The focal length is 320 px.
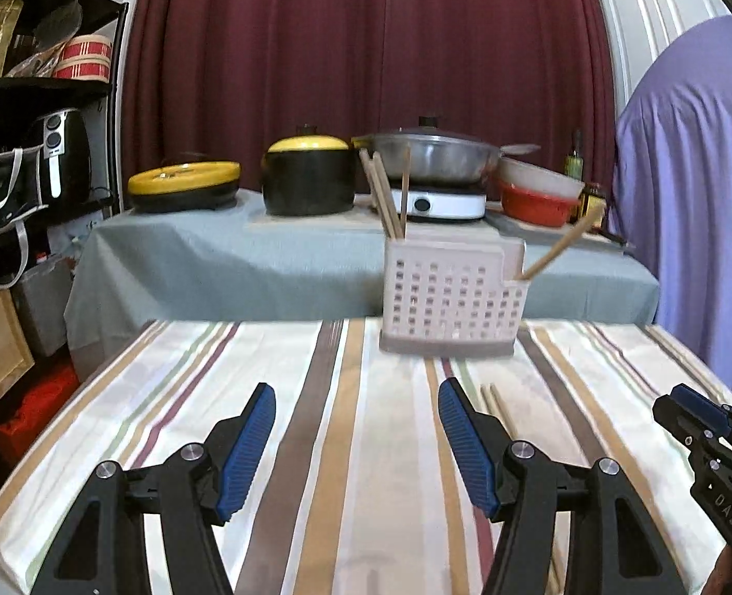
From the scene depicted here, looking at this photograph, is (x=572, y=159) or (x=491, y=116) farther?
(x=491, y=116)

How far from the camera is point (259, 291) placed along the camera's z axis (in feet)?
1.779

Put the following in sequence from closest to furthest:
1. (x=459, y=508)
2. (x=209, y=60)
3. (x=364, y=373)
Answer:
(x=459, y=508)
(x=364, y=373)
(x=209, y=60)

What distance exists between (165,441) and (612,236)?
3.066 ft

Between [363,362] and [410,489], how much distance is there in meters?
0.187

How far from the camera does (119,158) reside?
2.512 ft

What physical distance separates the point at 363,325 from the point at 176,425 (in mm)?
292

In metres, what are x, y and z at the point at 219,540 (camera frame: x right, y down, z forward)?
(-0.104, 0.173, 0.159)

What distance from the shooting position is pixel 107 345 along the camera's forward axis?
1.807 ft

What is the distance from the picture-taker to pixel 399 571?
0.151m

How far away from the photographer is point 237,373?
13.80 inches

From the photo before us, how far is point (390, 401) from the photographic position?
32.0 cm

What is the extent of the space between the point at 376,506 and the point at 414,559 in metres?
0.053

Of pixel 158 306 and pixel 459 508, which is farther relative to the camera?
pixel 158 306

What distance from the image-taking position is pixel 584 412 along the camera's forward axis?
284 mm

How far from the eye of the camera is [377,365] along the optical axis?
1.243 feet

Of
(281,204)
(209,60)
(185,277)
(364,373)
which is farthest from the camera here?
(209,60)

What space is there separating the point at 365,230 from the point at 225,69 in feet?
2.668

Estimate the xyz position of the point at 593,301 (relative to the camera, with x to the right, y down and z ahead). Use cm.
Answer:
(46.5, 0.5, 53.0)

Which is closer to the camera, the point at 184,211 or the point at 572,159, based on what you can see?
the point at 184,211

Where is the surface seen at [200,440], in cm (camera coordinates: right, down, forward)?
(-15.4, 13.3, 24.5)

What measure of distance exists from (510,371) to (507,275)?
0.121m

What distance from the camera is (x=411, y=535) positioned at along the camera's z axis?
0.585 feet
